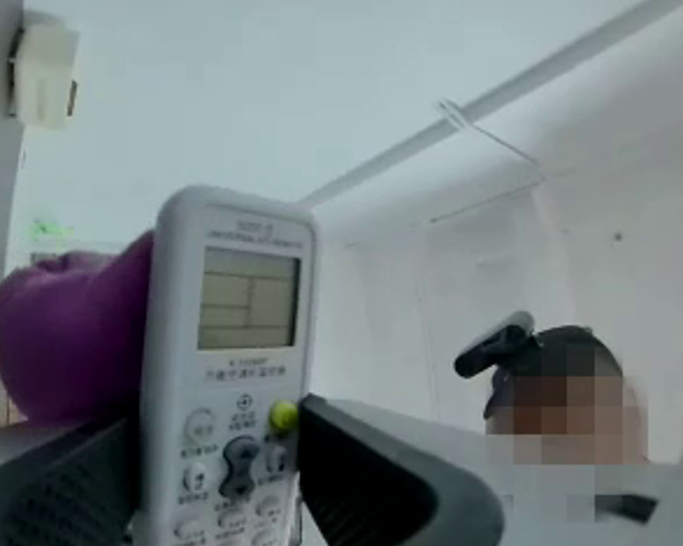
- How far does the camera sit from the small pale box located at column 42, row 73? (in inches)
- 16.8 inches
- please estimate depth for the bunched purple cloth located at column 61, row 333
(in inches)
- 2.6 inches
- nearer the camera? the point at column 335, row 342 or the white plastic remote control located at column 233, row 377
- the white plastic remote control located at column 233, row 377
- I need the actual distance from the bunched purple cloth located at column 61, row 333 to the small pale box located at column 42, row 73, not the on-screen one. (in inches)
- 27.8 inches
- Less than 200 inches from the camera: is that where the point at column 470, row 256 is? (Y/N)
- Y
